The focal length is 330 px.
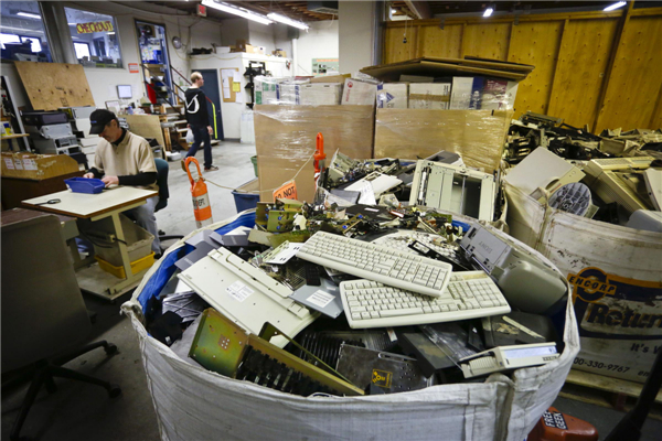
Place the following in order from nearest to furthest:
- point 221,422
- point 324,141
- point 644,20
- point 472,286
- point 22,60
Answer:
point 221,422
point 472,286
point 324,141
point 644,20
point 22,60

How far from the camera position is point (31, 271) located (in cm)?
127

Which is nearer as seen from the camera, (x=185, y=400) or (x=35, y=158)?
(x=185, y=400)

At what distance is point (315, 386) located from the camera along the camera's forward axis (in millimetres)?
677

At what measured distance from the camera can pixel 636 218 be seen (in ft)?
4.27

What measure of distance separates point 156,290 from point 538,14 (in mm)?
5125

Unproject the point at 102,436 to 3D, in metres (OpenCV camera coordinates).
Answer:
(-0.94, 0.88, 1.34)

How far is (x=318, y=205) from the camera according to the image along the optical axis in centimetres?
152

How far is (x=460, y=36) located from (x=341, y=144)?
315 cm

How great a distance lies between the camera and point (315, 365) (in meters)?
0.75

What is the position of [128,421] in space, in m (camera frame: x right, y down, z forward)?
(-0.87, 0.86, 1.40)

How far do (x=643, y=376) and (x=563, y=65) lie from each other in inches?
166

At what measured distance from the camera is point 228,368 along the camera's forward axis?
2.42 ft

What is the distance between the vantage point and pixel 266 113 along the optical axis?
2574 millimetres

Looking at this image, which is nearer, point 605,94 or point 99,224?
point 99,224

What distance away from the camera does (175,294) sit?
1.05 meters

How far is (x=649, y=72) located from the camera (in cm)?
394

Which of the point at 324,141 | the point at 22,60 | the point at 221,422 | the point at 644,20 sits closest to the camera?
the point at 221,422

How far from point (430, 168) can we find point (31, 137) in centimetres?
551

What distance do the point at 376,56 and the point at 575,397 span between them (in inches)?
146

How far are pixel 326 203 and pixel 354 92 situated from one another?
1236mm

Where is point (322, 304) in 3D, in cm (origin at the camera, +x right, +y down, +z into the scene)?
(-2, 22, 85)

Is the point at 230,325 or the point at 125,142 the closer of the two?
the point at 230,325
